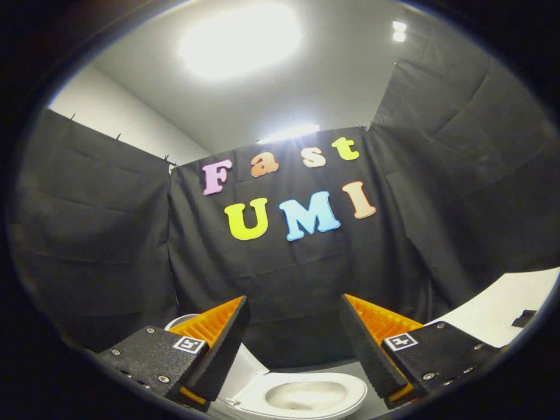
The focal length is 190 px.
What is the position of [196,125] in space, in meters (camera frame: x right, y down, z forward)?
(-1.458, -1.661, 2.776)

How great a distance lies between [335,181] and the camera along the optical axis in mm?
1302

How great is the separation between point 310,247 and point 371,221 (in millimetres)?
428

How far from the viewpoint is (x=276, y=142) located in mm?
1638

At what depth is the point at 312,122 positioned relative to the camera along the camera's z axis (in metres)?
2.939

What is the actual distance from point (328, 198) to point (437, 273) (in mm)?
864

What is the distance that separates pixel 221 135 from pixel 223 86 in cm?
117.4

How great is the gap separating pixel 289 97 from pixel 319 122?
0.776 metres

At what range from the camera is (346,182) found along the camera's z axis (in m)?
1.284

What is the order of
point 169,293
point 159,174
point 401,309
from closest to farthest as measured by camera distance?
point 401,309, point 169,293, point 159,174

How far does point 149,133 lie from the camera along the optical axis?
6.601 feet

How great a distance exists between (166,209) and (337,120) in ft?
9.791

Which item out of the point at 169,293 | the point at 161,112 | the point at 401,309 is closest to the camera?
the point at 401,309

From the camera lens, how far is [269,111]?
8.817 ft

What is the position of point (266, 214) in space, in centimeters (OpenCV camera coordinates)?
(-9.2, 3.7, 126.6)

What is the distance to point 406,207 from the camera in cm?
95.3

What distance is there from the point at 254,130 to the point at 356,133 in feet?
6.806

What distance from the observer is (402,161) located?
3.346 feet

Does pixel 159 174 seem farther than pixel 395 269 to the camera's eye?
Yes

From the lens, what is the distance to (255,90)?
2.248 m

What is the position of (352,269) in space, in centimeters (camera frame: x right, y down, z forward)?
(40.7, 38.4, 97.9)

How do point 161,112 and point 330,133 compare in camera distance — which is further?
point 161,112
